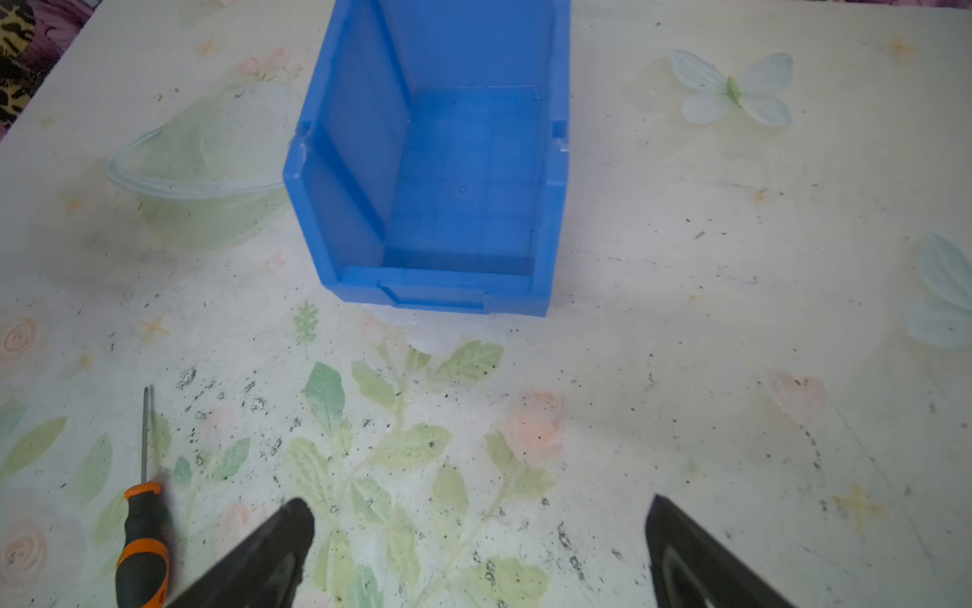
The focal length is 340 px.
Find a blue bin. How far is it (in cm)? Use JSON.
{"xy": [427, 167], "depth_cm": 30.9}
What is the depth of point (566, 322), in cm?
25.9
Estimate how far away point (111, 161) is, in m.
0.361
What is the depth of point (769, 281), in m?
0.251
